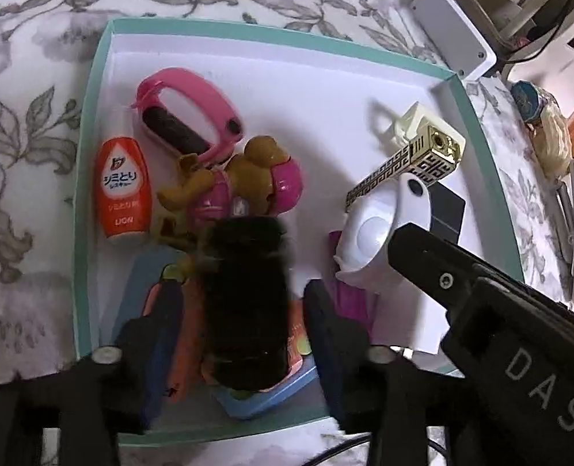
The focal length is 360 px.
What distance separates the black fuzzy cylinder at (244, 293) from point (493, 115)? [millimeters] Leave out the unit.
362
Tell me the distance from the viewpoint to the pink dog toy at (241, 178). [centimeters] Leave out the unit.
15.9
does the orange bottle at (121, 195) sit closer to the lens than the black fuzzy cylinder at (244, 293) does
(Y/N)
N
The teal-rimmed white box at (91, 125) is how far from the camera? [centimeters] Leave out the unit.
15.3
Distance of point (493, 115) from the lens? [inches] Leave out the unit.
13.3
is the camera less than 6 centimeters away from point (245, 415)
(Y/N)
N
